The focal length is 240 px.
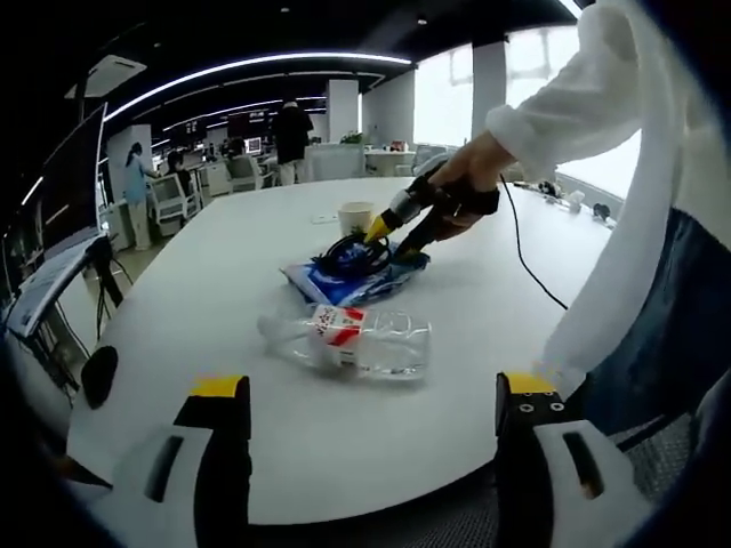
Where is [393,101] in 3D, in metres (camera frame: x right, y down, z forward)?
(0.473, -3.931, 4.529)

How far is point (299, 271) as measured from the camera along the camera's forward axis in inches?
11.66

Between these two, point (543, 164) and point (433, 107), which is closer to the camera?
point (543, 164)

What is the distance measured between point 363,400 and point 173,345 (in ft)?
0.85

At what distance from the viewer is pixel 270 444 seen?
15.0 cm

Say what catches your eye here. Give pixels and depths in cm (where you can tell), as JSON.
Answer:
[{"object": "clear plastic bottle", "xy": [348, 339]}, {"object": "white table", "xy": [229, 343], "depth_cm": 24.5}, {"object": "paper cup", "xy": [355, 217], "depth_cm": 41.4}]

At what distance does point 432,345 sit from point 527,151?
24.5 centimetres

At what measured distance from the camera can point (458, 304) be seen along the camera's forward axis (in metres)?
0.32

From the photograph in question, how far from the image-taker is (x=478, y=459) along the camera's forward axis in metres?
0.14

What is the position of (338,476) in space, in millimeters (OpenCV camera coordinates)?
(-26, 157, 133)

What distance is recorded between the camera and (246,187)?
2.48 meters

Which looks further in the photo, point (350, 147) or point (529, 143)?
point (350, 147)

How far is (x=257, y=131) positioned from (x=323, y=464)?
12.438 feet

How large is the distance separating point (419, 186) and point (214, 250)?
0.46 metres

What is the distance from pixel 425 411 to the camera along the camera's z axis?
186 mm

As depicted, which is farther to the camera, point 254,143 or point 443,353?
point 254,143

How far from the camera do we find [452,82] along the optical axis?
2789 millimetres

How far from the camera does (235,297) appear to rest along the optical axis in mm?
323
